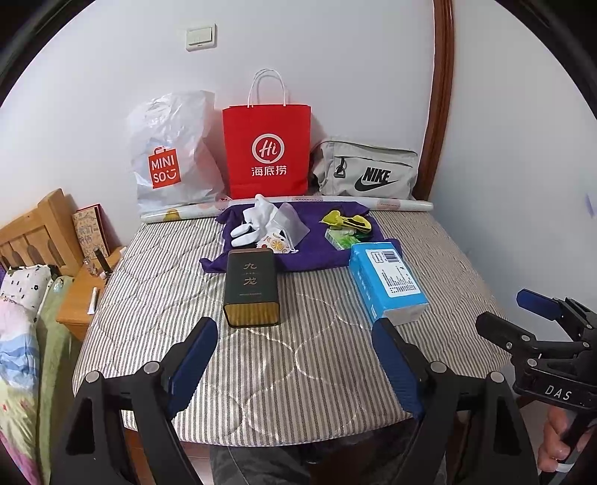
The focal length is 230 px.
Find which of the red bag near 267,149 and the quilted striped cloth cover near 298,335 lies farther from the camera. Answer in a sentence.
Between the red bag near 267,149 and the quilted striped cloth cover near 298,335, the more distant from the lens is the red bag.
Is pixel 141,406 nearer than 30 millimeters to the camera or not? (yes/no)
No.
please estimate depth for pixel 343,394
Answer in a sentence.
The range from the camera to pixel 343,394 is 271 millimeters.
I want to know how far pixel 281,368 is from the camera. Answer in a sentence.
Looking through the camera, pixel 281,368 is about 298 millimeters away.
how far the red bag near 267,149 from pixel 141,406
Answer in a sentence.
The red bag near 267,149 and pixel 141,406 are 607 millimeters apart.
